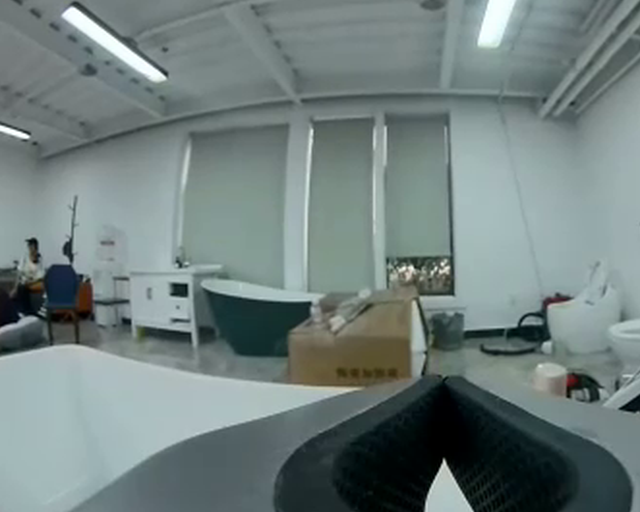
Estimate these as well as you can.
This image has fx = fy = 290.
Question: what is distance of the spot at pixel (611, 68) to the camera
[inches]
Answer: 56.7

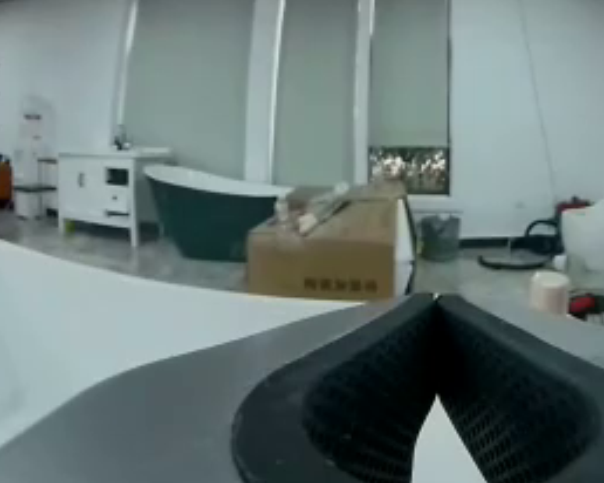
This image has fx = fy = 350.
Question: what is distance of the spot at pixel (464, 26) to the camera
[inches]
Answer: 96.8

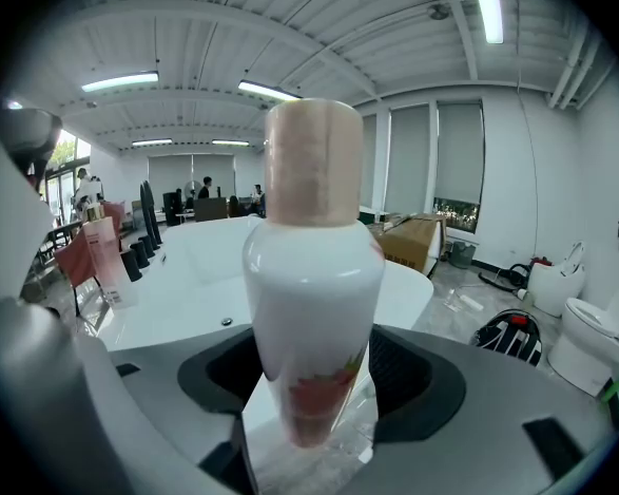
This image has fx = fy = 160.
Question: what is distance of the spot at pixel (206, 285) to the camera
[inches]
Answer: 44.8

